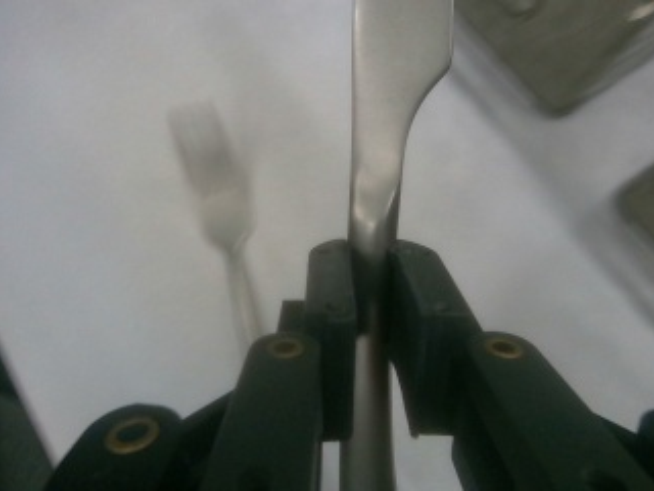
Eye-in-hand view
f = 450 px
Prompt: the depth at the blade at x=399, y=84? Tell me briefly.
Response: Estimated at 0.087 m.

Prompt: Checking: how far is the spot at pixel x=268, y=271 from the blade at x=399, y=84? Tell me briefly.
Response: It's about 0.122 m.

Prompt: How far does the camera sit from the spot at pixel x=262, y=307? Tell me briefly.
Response: Around 0.190 m.

Prompt: Between the spot at pixel x=162, y=377 and the spot at pixel x=180, y=109, what's the distance? Tell me briefly.
Response: Just about 0.126 m.

